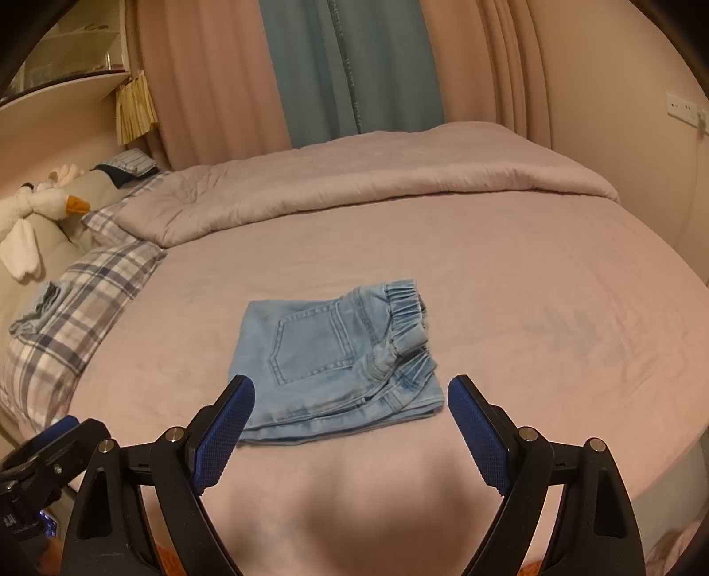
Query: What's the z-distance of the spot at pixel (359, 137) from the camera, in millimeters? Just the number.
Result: 1064
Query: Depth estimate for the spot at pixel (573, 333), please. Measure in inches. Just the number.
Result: 9.7
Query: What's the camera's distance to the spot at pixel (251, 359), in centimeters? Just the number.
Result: 28.9
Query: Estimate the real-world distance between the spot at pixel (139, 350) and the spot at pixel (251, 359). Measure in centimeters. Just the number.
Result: 28.1
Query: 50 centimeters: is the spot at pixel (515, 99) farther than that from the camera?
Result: yes
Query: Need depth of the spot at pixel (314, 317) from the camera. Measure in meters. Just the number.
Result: 0.298
